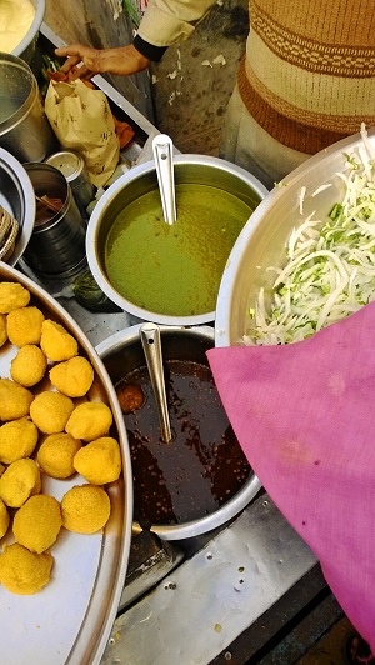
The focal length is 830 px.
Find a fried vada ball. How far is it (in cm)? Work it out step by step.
Position in the image: (38, 523)
Edges: (28, 549), (48, 495)
Span in pixels = sqrt((48 - 28)^2 + (549 - 495)^2) = 58 px
Physical span ≈ 5.2 cm
Distance = focal length * physical span / span in pixels = 830 * 5.2 / 58 = 74.4 cm
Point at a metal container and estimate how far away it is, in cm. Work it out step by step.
Position in the image: (186, 350)
Edges: (139, 325), (216, 525)
Span in pixels = sqrt((216 - 139)^2 + (525 - 325)^2) = 214 px
Physical span ≈ 23.7 cm
Distance = focal length * physical span / span in pixels = 830 * 23.7 / 214 = 91.9 cm
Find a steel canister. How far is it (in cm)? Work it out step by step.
Position in the image: (55, 226)
Edges: (49, 164), (59, 276)
Span in pixels = sqrt((59 - 49)^2 + (276 - 164)^2) = 112 px
Physical span ≈ 13.8 cm
Distance = focal length * physical span / span in pixels = 830 * 13.8 / 112 = 102.3 cm
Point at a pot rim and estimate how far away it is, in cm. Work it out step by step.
Position in the image: (244, 489)
Edges: (141, 324), (214, 526)
Span in pixels = sqrt((214 - 141)^2 + (526 - 324)^2) = 215 px
Physical span ≈ 21.6 cm
Distance = focal length * physical span / span in pixels = 830 * 21.6 / 215 = 83.4 cm
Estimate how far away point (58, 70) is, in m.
1.21
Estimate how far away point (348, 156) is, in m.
0.84
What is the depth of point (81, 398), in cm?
82.8
